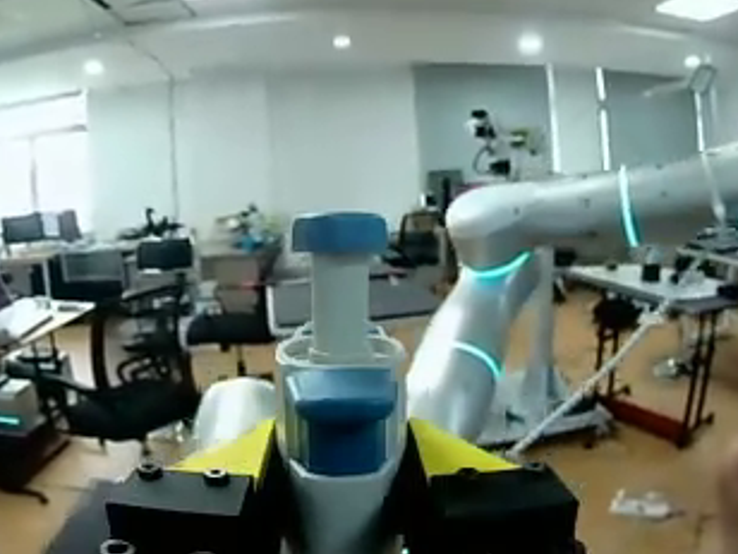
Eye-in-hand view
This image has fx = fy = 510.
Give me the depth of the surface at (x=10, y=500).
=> 1.68 metres or so.
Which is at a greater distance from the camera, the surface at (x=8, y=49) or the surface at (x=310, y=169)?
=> The surface at (x=310, y=169) is farther.
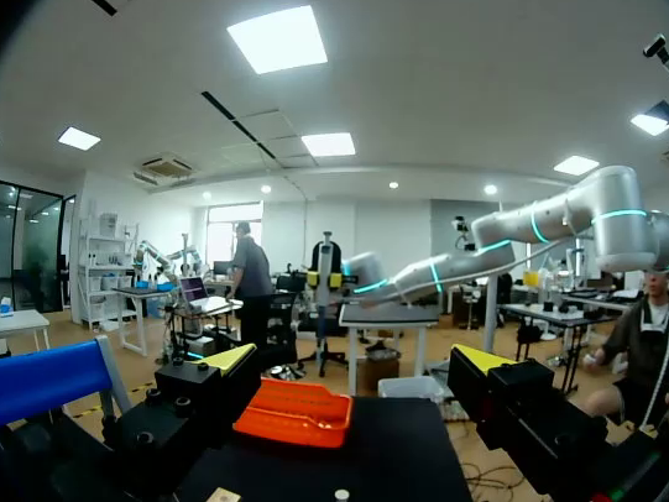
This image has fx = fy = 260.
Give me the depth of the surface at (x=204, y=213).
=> 5.87 metres or so.
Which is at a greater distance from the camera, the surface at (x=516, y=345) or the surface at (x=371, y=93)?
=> The surface at (x=516, y=345) is farther.
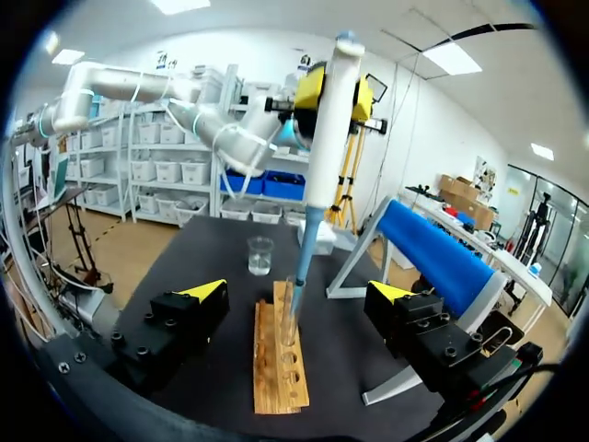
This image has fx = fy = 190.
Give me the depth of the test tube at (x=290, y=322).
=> 0.21 metres or so.
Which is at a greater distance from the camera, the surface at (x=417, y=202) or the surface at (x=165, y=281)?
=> The surface at (x=417, y=202) is farther.
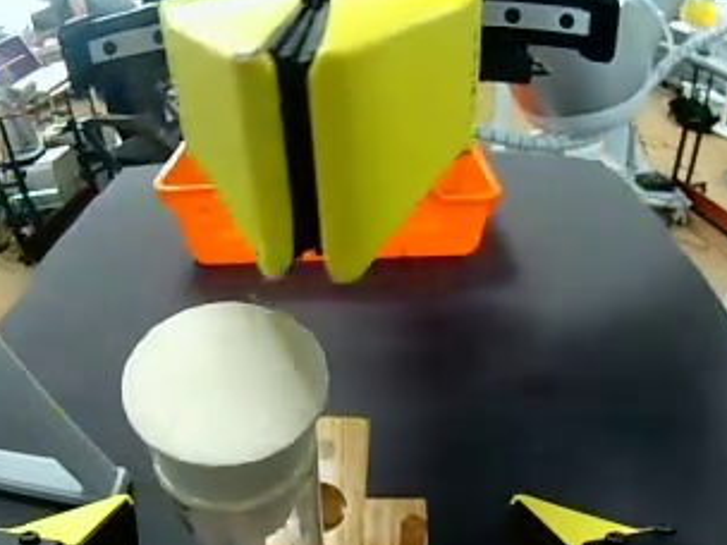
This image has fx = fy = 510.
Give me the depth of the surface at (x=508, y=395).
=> 0.32 metres or so.
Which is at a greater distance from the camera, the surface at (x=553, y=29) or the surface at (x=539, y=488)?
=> The surface at (x=539, y=488) is farther.
